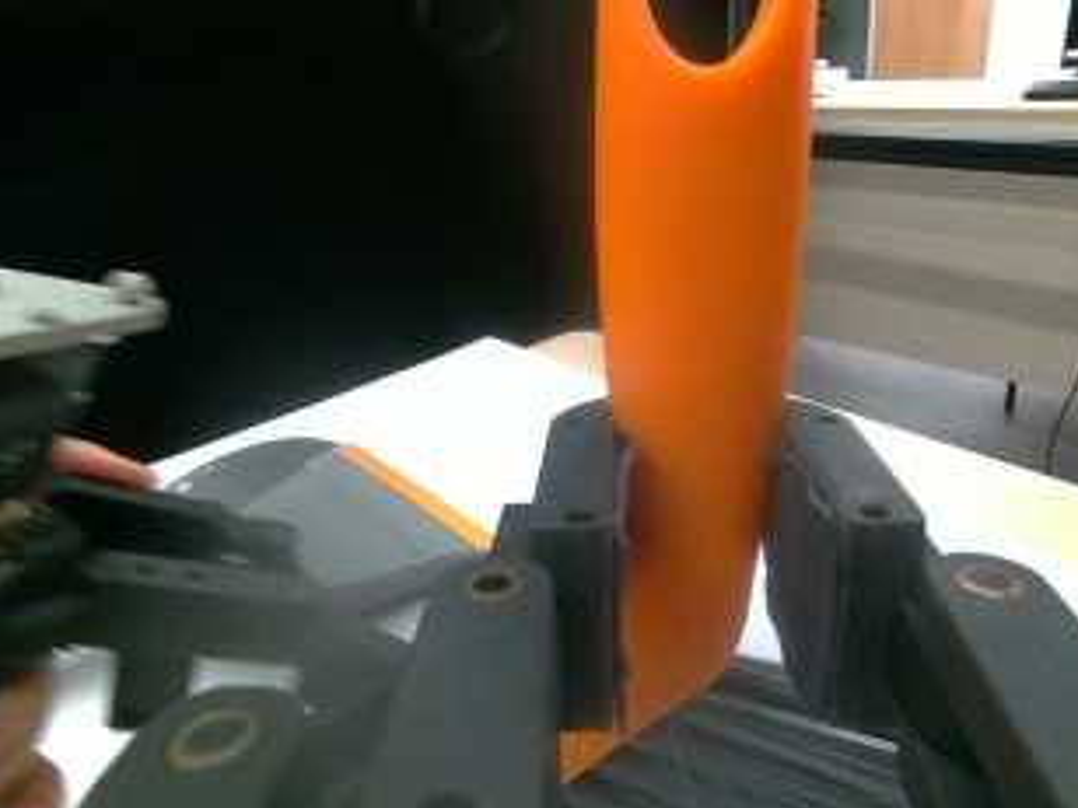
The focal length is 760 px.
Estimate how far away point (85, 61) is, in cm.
69.4
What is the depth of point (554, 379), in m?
0.58
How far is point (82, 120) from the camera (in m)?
0.70
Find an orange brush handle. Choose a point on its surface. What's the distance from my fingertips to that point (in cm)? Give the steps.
Where the fingertips would meet: at (685, 462), depth ≈ 11.2 cm
Orange brush handle: at (701, 127), depth ≈ 7.7 cm
Ahead = object depth − fingertip depth = 7.7 − 11.2 = -3.5 cm
Right of the fingertips ≈ -0.1 cm
Down from the fingertips ≈ -3.6 cm
Total distance = √(ahead² + right² + down²) = √((-3.5)² + (-0.1)² + (-3.6)²) = 5.0 cm
